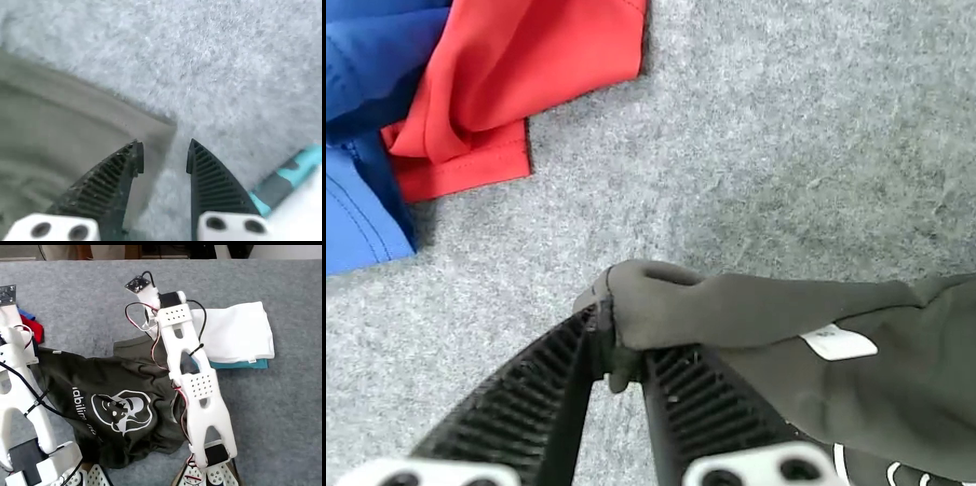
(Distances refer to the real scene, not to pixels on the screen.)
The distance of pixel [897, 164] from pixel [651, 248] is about 11.6 cm.
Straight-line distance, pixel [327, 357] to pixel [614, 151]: 18.3 cm.
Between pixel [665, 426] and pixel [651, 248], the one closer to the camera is pixel [665, 426].
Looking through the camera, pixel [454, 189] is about 23.3 cm away.
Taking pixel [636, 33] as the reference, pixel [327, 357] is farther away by 3.8 cm.
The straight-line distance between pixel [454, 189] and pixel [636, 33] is 11.2 cm.
